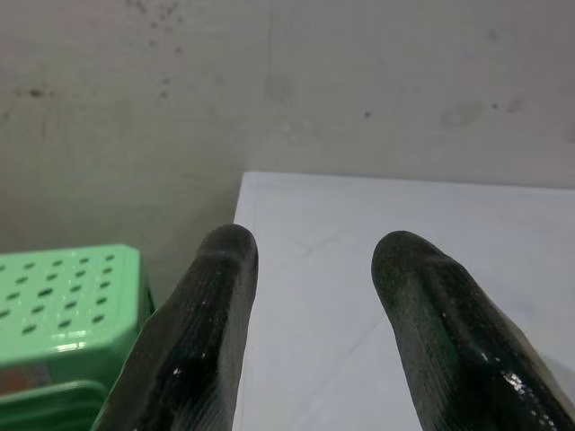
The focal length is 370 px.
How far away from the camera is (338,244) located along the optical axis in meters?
0.445

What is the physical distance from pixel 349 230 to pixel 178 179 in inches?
17.64

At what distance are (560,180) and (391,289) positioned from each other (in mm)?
1001

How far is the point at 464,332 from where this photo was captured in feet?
0.201

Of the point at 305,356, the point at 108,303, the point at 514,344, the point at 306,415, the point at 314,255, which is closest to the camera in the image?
the point at 514,344

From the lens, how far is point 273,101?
0.702 meters

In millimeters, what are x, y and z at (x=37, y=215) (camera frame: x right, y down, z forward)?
(-550, -1, 785)

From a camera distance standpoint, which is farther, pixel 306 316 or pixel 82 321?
pixel 82 321

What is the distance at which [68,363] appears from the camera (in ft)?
1.469

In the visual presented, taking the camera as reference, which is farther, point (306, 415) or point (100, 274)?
point (100, 274)

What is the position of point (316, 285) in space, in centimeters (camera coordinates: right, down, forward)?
(2.4, 6.9, 35.6)

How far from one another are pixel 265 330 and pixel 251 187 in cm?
40.9

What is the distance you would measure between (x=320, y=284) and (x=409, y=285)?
286mm

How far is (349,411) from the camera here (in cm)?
22.6

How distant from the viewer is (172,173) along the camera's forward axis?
0.779 metres

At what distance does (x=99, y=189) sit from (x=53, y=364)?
1.413ft

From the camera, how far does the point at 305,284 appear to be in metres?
0.358

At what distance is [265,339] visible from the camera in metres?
0.278

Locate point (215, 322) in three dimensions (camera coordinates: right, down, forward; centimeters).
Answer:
(-1.3, 1.8, 6.0)

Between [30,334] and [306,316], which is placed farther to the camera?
[30,334]

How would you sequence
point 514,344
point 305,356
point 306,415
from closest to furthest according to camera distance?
point 514,344 < point 306,415 < point 305,356

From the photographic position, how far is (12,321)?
1.551ft

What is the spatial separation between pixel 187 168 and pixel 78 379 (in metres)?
0.442
